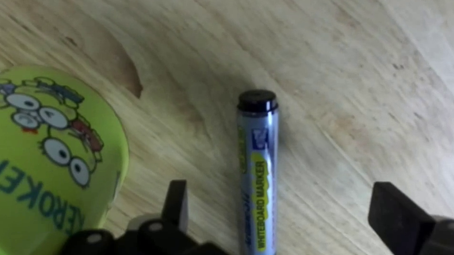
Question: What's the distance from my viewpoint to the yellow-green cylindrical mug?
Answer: 10.7 cm

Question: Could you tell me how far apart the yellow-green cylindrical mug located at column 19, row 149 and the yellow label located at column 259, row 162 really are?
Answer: 9.5 cm

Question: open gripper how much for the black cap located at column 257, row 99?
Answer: 1.6 cm

